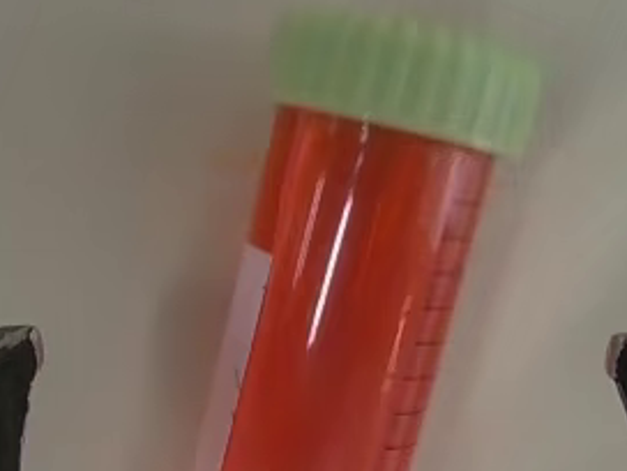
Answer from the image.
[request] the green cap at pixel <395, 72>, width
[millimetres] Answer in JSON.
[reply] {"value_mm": 13}
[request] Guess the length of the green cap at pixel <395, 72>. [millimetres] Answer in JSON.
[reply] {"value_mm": 35}
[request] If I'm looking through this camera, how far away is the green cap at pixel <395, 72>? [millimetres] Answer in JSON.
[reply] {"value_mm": 110}
